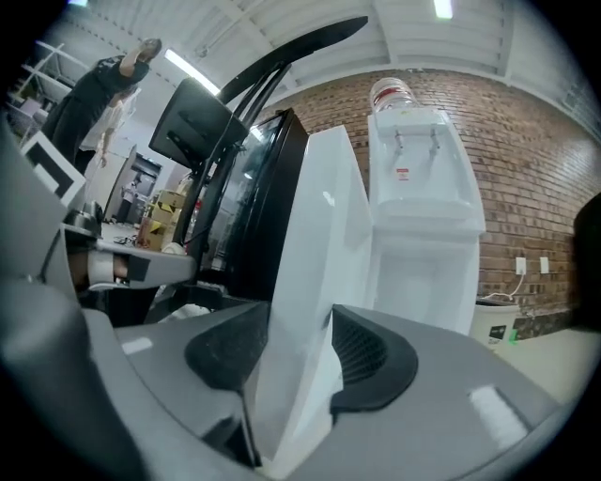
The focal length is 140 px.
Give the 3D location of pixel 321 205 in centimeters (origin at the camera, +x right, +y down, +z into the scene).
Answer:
(1.5, -2.3, 10.0)

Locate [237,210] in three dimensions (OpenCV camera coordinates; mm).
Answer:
(-243, -99, 508)

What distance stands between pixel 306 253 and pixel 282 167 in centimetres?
60.9

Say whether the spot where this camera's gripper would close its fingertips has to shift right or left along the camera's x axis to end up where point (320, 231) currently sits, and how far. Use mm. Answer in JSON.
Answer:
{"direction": "right", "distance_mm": 21}

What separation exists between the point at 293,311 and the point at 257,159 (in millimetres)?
648

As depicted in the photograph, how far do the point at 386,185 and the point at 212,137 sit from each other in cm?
54.9

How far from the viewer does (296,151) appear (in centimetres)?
68.8

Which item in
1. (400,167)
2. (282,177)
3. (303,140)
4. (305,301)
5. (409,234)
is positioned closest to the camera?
(305,301)

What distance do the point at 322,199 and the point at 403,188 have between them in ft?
1.19

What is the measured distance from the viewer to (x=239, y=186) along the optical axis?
0.54m

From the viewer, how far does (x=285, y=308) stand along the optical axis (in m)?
0.09

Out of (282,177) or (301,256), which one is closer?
(301,256)

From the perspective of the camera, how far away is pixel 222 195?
16.68 inches

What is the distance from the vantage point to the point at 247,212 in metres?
0.49

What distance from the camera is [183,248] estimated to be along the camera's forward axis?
14.74 inches

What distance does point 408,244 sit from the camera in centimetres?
27.7

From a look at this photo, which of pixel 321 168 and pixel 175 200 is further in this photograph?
pixel 175 200

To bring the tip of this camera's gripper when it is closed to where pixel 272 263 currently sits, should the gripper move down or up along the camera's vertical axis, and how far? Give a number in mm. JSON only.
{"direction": "down", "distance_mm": 64}

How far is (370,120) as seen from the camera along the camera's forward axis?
1.283 feet

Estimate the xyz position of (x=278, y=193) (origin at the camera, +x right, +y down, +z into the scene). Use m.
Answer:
(-0.099, -0.188, 0.602)

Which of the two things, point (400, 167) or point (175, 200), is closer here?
point (400, 167)

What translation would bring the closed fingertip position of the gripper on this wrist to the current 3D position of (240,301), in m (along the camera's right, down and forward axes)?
(-0.181, 0.148, 0.294)

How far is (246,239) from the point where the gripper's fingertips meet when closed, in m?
0.42

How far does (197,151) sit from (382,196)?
0.67m

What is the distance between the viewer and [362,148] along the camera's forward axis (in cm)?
80.5

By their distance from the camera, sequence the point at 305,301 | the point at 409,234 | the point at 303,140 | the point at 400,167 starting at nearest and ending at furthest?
the point at 305,301 < the point at 409,234 < the point at 400,167 < the point at 303,140

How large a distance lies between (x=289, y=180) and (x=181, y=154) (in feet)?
1.65
